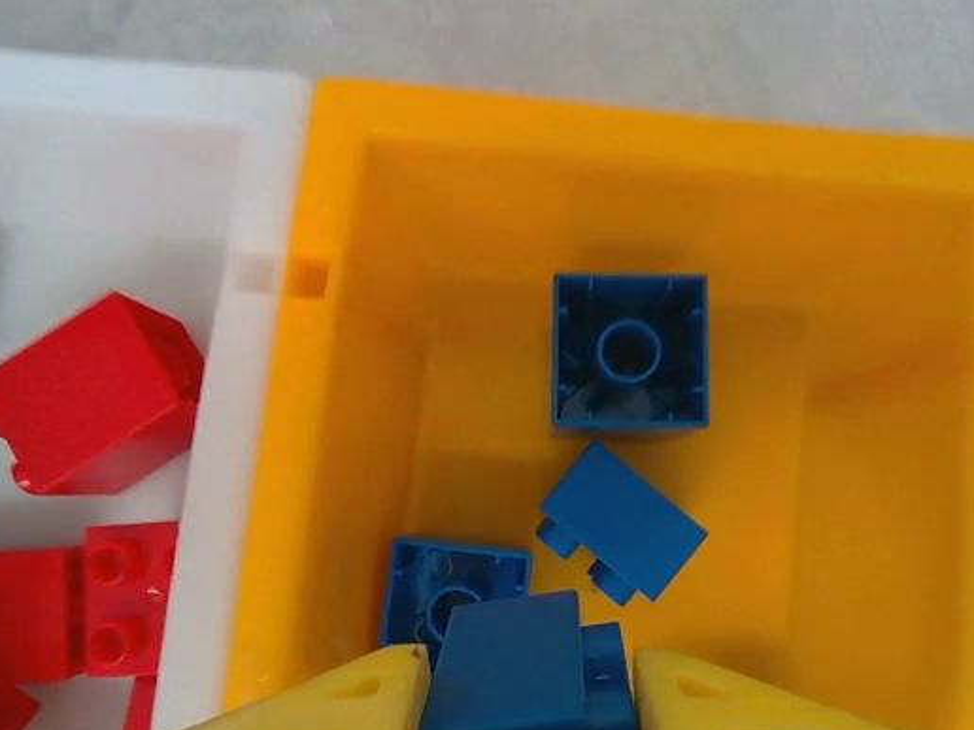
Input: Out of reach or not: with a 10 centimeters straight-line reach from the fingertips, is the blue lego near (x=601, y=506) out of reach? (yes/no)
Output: no
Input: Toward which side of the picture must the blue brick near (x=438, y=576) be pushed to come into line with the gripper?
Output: right
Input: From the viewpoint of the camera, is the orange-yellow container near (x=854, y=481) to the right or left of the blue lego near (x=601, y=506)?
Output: right
